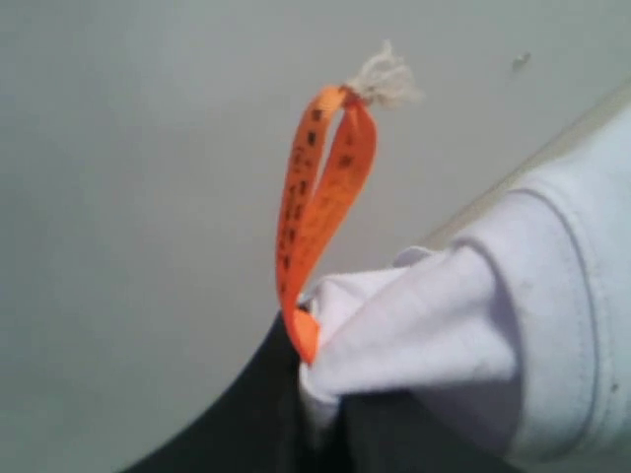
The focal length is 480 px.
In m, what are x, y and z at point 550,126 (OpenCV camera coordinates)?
(0.289, -0.107, 0.597)

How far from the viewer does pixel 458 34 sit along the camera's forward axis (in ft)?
1.62

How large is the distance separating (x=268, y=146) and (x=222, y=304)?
0.21 m

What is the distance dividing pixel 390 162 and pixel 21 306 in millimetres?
418

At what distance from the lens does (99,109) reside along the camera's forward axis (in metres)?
0.40

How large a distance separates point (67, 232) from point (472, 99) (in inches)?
17.34

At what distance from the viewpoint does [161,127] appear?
423mm

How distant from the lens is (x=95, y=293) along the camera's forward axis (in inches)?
19.84

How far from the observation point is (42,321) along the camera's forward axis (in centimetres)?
50.5

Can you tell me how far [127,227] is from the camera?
47.2 centimetres

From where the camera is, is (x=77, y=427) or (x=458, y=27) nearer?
(x=458, y=27)

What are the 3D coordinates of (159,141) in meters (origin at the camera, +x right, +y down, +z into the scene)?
(-0.136, -0.065, 0.430)

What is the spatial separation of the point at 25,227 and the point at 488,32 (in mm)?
484

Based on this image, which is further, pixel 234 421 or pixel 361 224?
pixel 361 224

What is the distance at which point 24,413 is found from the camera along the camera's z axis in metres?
0.57

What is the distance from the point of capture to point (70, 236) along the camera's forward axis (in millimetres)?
460

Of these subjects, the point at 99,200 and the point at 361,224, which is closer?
the point at 99,200
